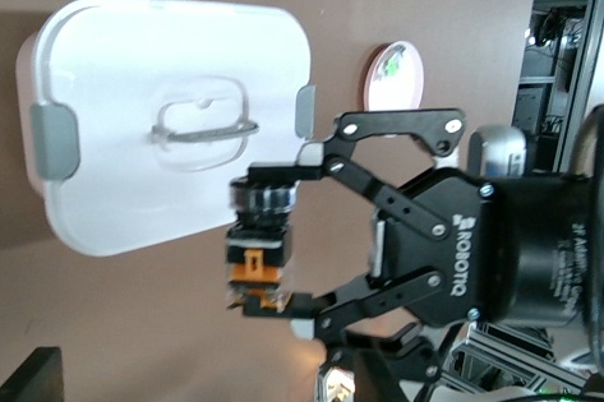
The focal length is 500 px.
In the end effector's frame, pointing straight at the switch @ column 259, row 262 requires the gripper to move up.
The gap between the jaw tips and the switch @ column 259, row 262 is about 0.078m.
